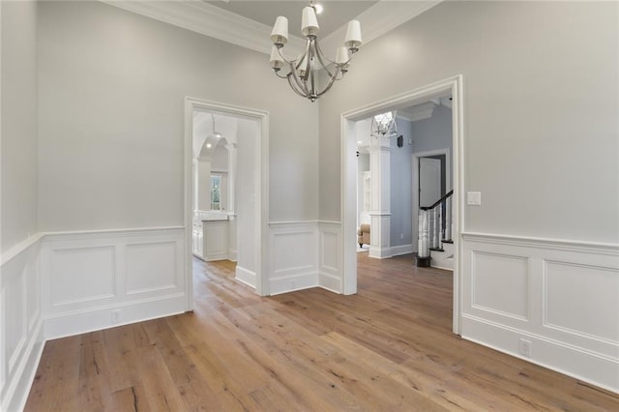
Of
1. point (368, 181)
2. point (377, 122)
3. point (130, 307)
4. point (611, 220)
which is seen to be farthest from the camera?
point (368, 181)

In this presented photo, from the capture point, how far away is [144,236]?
10.5ft

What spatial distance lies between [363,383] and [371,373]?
0.14m

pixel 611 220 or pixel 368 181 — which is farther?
pixel 368 181

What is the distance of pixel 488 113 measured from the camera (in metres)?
2.61

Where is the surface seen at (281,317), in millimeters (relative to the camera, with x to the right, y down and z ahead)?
(-292, 1183, 3277)

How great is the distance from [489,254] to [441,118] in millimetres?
5265

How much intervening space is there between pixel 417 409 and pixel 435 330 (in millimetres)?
1245

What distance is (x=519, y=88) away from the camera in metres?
2.43

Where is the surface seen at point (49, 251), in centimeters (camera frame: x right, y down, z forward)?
(-233, 41, 278)

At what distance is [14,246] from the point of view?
1.85m

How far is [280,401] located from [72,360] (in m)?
1.73

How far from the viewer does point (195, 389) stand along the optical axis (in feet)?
6.63

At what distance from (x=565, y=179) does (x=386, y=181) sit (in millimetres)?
4810

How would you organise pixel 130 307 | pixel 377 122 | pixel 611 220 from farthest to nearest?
1. pixel 377 122
2. pixel 130 307
3. pixel 611 220

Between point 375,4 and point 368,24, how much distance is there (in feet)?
0.74

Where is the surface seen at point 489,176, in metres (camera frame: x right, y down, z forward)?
(1.52, -0.25, 2.61)

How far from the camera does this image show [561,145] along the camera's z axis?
7.27 feet

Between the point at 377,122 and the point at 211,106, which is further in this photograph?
the point at 377,122

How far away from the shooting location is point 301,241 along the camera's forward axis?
4352 mm

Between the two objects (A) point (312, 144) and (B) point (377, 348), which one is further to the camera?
(A) point (312, 144)

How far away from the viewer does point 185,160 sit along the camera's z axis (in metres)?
3.43

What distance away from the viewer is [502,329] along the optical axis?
2516mm
